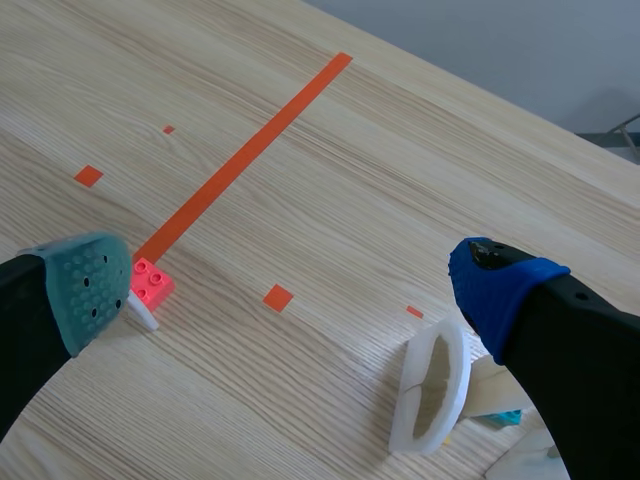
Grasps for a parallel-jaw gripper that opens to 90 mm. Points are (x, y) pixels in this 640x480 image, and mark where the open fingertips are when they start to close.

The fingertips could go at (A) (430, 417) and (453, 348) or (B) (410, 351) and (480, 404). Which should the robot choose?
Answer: B

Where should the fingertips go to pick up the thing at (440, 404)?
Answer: [[395, 392], [484, 402]]

